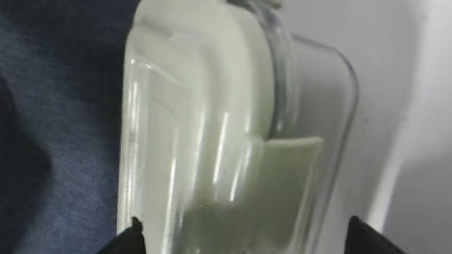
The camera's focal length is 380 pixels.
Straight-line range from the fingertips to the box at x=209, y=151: 36 millimetres.
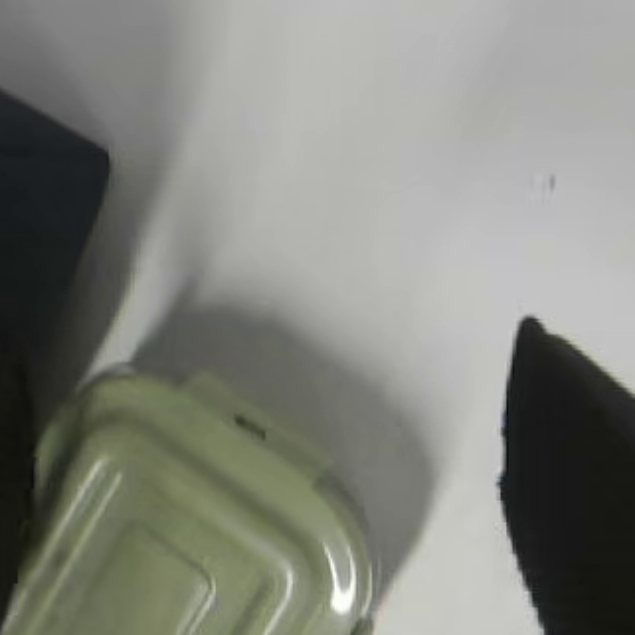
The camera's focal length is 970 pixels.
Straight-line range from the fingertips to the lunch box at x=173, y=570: 157 millimetres.
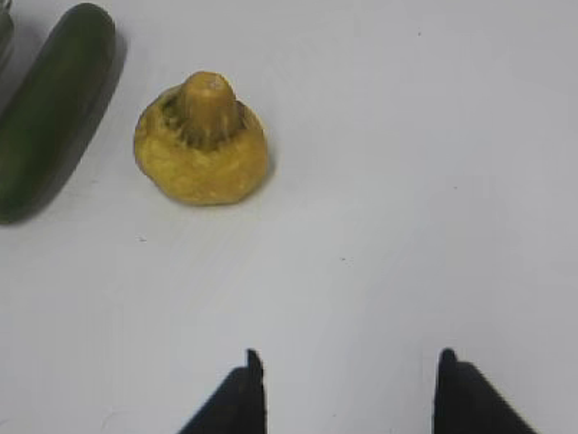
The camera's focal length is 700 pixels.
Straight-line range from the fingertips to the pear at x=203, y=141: 280 millimetres.
